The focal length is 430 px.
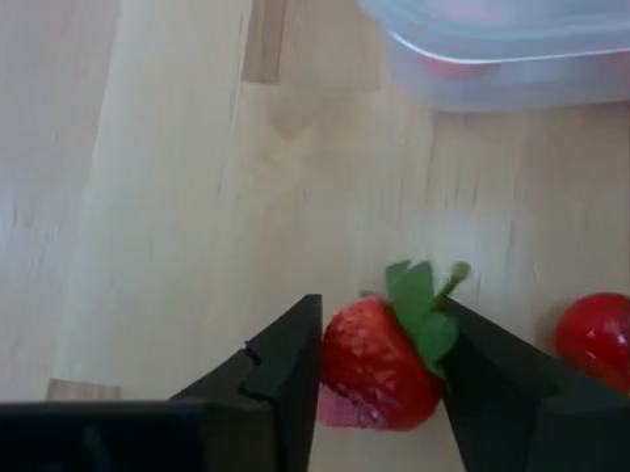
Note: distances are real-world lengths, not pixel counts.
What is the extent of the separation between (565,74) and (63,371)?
171mm

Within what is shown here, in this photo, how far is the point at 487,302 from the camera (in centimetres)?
11.5

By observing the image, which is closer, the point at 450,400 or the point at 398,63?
the point at 450,400

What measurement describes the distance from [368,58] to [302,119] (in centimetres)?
2.8

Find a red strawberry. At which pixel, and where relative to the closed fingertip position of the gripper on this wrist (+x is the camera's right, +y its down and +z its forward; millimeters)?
[366,374], offset (-4, 11, -15)

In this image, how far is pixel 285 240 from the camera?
12.5 centimetres

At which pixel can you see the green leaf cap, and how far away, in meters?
[419,308], 0.098 meters

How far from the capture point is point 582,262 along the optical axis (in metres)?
0.114

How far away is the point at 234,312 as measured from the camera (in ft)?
0.405

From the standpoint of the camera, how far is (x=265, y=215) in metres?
0.127

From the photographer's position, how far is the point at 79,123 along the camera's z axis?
5.50 inches

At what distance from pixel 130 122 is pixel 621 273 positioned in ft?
0.500

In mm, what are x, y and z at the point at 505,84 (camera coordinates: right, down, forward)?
(56, -45, 122)

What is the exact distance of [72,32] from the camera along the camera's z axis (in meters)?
0.146

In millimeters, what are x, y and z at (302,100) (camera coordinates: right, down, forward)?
(-4, -42, 131)

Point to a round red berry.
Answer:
(612, 338)

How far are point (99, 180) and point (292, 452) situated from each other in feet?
0.347

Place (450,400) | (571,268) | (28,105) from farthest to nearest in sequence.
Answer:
(28,105) > (571,268) > (450,400)

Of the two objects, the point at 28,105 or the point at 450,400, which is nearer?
the point at 450,400

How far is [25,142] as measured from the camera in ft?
0.463
